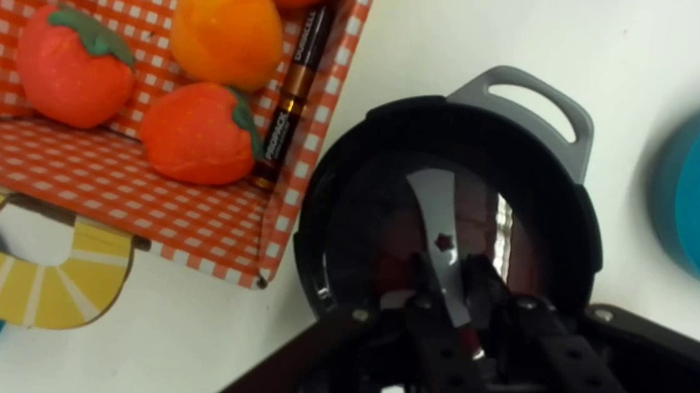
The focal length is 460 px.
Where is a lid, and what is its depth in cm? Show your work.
Position in the image: (438, 205)
Endpoints: (326, 232), (522, 224)
Size in pixels = sqrt((522 - 326)**2 + (232 - 224)**2) = 196 px
Actual size ~ 7.8 cm
Distance from the camera = focal length * actual size / size in pixels = 460 * 7.8 / 196 = 18.3 cm
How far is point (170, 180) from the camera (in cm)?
21.6
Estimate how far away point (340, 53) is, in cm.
15.8
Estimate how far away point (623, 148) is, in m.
0.249
